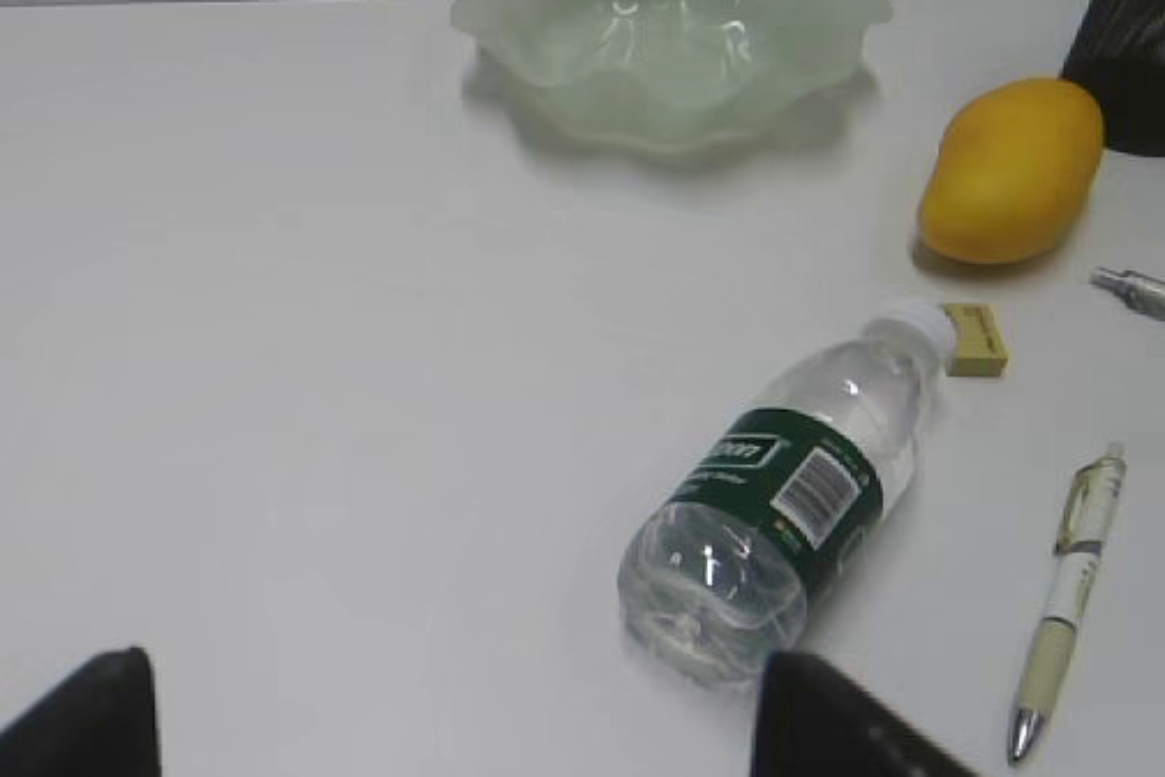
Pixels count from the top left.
Query: In a top-bottom mirrored copy of this photo, which side shows the pen holder at x=1115, y=58, right or left?
A: right
B: left
Result: A
Query: Because of the pen holder at x=1115, y=58, which side of the frame is the risky lane, left or right?
A: right
B: left
Result: A
